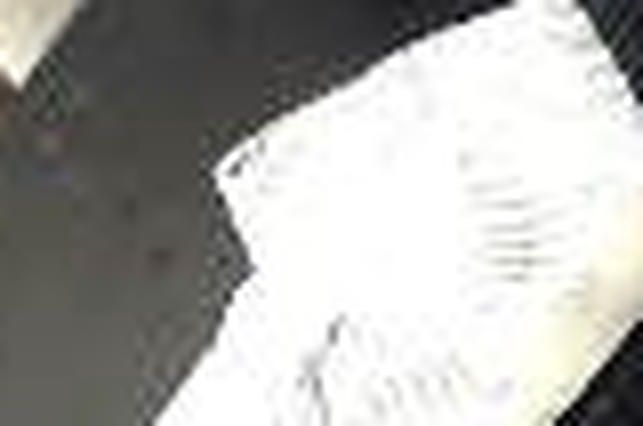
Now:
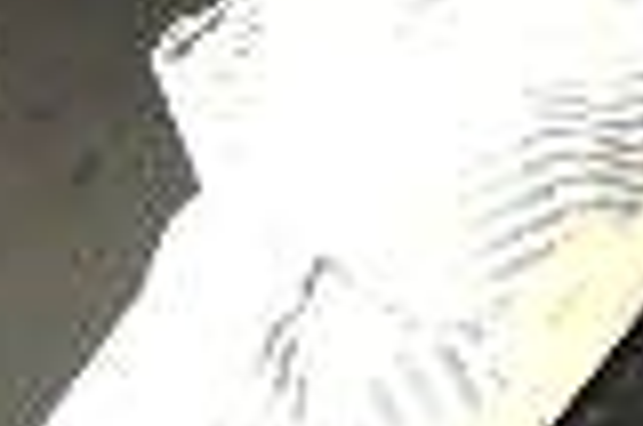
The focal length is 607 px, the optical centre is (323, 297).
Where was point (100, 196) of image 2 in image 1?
[173, 276]
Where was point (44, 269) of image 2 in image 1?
[136, 328]
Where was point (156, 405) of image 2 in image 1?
[228, 422]
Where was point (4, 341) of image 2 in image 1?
[106, 381]
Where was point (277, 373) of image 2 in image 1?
[311, 396]
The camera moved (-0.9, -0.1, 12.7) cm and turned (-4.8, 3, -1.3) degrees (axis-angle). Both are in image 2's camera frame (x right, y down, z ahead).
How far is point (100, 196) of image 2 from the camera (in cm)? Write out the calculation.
In image 1: (173, 276)
Lens distortion: too large to triangulate
Depth: about 34.2 cm
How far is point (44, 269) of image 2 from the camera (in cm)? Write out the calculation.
In image 1: (136, 328)
Lens distortion: too large to triangulate
Depth: about 34.1 cm
